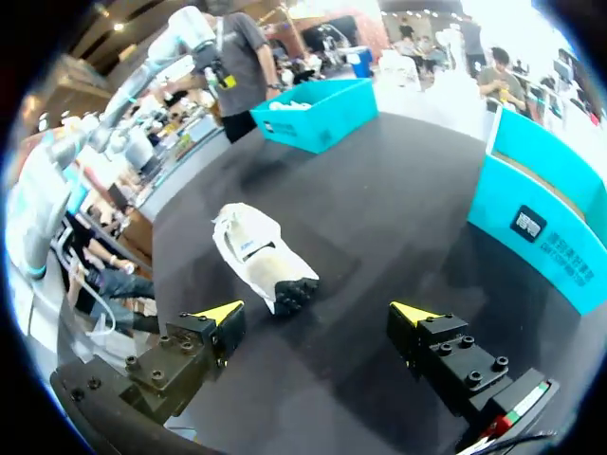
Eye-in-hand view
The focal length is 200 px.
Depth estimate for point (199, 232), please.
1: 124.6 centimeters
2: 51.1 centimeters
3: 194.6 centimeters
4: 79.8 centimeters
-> 2
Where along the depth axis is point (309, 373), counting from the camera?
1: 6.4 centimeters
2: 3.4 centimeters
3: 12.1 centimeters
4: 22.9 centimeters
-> 4
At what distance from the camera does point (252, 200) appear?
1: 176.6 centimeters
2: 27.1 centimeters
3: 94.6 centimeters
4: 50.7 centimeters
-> 4
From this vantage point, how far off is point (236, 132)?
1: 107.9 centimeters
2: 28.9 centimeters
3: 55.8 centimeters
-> 1
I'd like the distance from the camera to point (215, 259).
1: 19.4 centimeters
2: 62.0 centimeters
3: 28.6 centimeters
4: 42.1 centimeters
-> 4
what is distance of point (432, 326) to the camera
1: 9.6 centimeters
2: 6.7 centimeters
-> 2
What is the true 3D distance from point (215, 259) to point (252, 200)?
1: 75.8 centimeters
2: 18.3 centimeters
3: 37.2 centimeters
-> 2
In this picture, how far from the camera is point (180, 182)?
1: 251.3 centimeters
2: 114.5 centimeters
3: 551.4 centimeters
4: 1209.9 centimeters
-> 2
